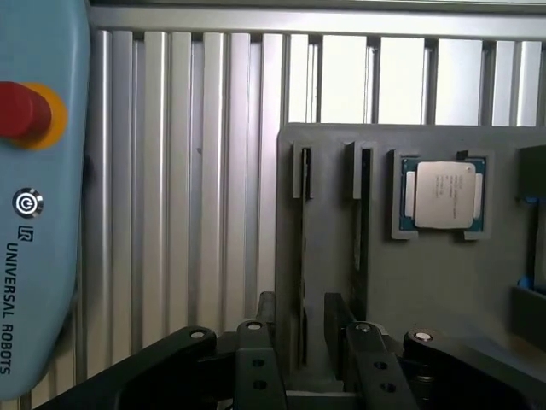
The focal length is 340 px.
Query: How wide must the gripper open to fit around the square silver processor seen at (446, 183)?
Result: 0.038 metres
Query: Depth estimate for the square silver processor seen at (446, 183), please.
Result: 0.210 metres
